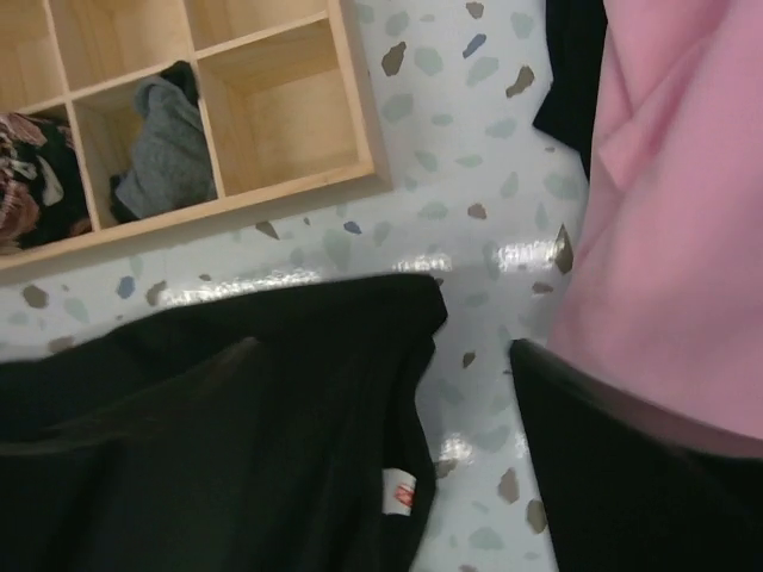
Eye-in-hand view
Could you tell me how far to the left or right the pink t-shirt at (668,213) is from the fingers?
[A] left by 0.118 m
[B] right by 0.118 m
[B] right by 0.118 m

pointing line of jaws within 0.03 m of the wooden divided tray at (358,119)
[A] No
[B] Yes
[B] Yes

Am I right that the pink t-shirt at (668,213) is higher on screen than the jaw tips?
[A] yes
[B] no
[A] yes

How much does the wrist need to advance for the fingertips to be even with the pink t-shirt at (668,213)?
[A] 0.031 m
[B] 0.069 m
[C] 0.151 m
[B] 0.069 m

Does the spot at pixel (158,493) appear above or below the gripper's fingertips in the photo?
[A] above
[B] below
[B] below

